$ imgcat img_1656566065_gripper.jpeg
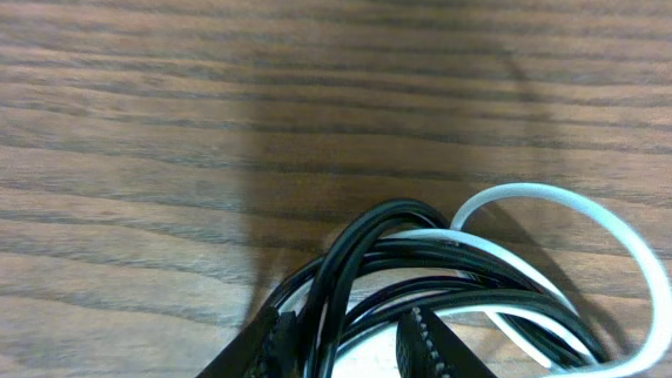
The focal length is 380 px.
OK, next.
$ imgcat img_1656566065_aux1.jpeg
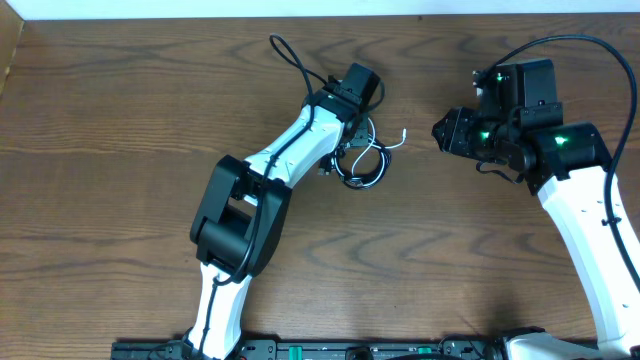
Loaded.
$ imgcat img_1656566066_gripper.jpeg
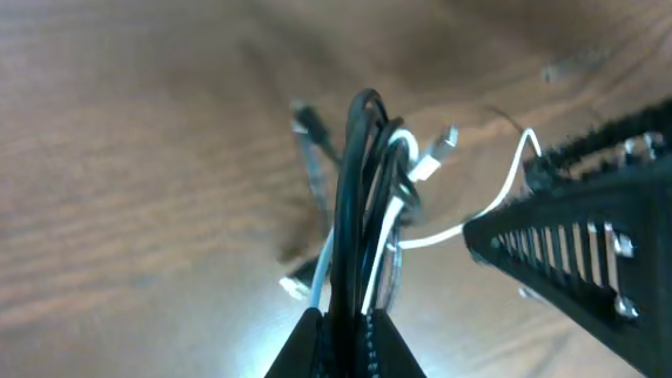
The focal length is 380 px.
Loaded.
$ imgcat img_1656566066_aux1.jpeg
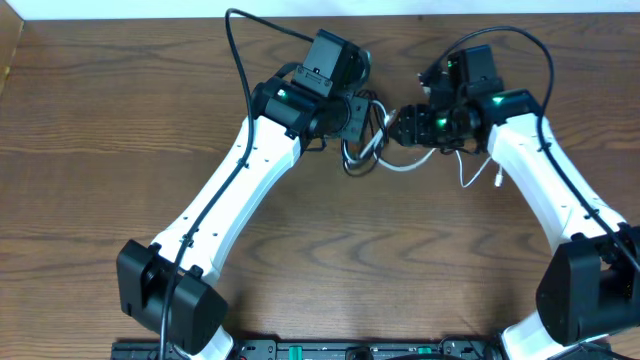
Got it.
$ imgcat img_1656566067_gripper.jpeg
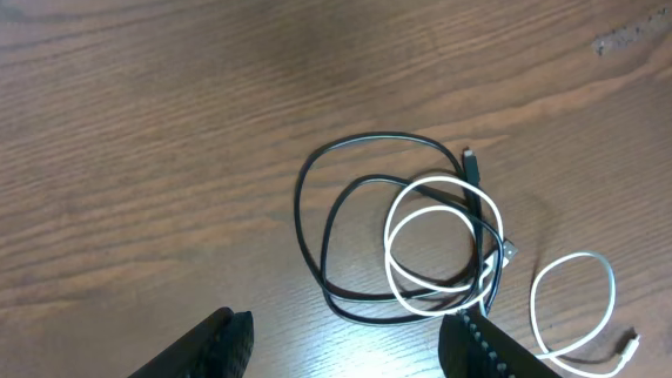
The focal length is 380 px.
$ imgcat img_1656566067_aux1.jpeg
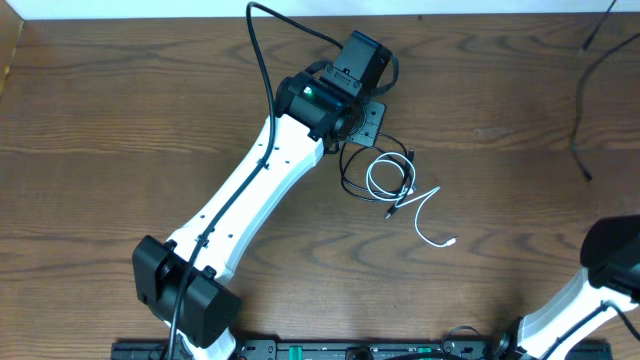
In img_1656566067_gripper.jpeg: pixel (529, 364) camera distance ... 2.5 inches
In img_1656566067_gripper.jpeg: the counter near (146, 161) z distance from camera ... 12.3 inches
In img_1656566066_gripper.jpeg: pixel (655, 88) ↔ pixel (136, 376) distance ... 20.7 inches
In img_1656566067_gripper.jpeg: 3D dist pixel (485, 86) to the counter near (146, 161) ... 11.2 inches
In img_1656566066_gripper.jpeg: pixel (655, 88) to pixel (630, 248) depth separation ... 10.4 inches
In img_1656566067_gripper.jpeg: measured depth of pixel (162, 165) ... 12.3 inches
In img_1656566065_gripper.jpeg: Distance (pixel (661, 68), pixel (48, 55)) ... 7.3 inches
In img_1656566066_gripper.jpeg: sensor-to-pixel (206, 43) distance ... 11.9 inches
